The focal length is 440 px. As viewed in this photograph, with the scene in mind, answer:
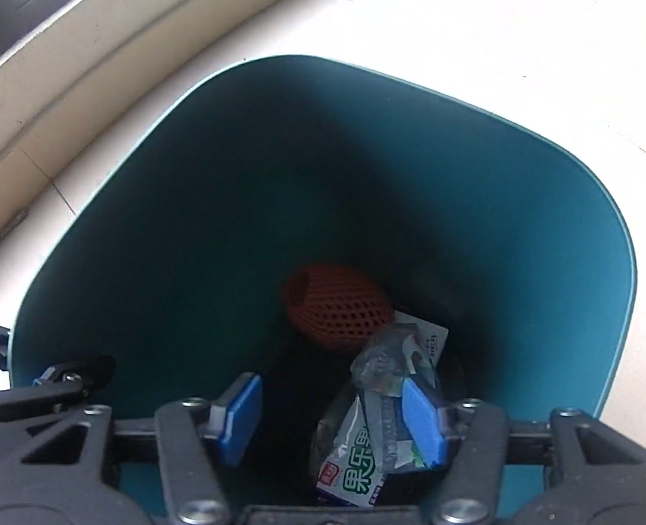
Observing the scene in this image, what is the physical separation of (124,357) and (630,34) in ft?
3.144

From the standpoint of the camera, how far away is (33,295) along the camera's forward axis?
0.196 m

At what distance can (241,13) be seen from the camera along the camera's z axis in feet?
2.388

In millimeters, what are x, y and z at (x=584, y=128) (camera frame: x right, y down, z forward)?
(375, -198, 544)

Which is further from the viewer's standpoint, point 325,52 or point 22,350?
point 325,52

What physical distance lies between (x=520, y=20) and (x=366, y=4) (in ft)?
0.926

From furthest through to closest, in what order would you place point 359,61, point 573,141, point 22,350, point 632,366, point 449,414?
point 359,61 > point 573,141 > point 632,366 > point 22,350 > point 449,414

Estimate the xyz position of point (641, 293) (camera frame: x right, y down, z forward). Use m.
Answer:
(0.381, 0.033, 0.434)

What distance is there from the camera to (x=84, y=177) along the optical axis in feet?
2.038

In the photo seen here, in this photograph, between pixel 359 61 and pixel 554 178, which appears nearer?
pixel 554 178

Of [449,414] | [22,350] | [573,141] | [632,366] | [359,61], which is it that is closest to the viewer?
[449,414]

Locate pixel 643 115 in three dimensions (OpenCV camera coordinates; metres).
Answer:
(0.503, -0.242, 0.544)

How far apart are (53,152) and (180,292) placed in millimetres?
520

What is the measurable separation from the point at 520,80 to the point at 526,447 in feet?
2.147

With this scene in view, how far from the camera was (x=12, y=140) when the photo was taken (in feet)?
1.769

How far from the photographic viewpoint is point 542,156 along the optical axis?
204mm

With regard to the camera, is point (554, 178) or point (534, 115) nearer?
point (554, 178)

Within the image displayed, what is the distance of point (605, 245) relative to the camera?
18.5 centimetres

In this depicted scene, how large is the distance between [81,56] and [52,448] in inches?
26.53

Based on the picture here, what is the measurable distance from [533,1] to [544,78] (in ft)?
0.816

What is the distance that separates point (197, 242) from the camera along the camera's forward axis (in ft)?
0.900

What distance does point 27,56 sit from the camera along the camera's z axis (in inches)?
19.13

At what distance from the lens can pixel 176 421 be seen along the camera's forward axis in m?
0.088
